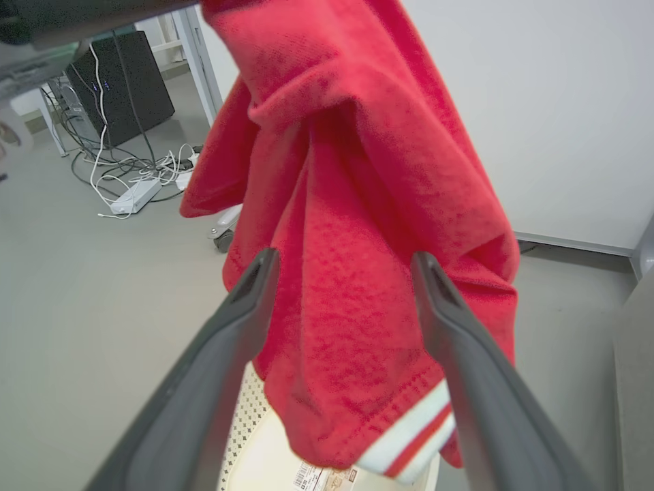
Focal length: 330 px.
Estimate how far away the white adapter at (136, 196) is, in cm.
122.8
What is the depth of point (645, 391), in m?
0.340
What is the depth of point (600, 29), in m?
0.467
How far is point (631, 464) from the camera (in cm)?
32.6
